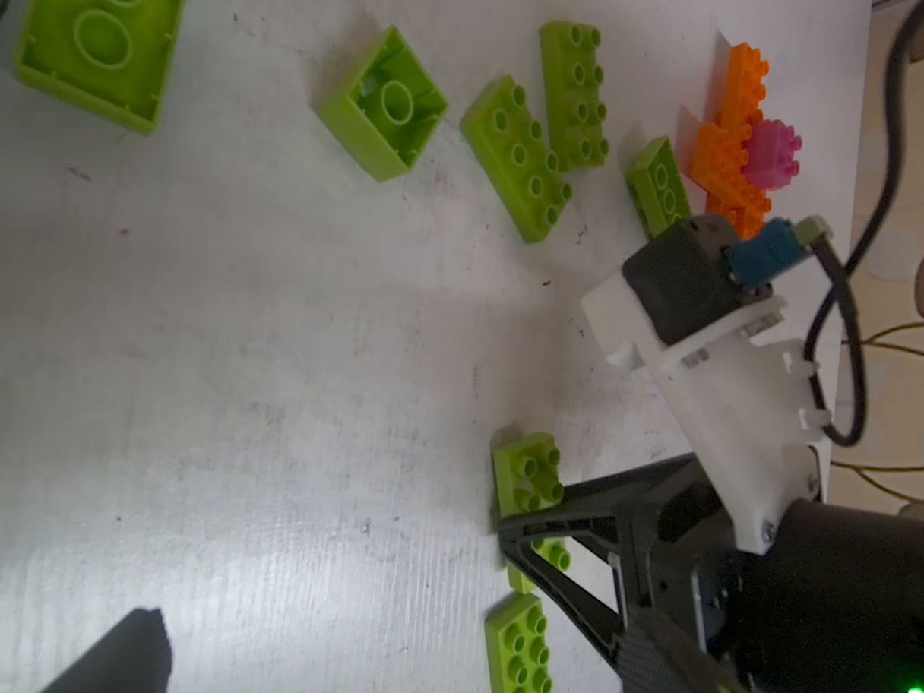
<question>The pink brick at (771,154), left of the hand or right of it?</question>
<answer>Right</answer>
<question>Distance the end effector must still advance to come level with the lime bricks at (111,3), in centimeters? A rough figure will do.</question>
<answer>Approximately 9cm</answer>
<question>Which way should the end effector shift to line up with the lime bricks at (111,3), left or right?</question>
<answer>Left</answer>
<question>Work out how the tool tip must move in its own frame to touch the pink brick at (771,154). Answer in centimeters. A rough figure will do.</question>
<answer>Right: 24cm, then up: 4cm, then forward: 28cm</answer>
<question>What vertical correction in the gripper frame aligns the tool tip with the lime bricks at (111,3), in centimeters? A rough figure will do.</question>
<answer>Up: 10cm</answer>
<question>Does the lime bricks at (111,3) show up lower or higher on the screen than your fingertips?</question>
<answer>Higher</answer>
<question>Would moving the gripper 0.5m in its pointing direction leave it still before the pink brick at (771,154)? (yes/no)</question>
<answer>No</answer>
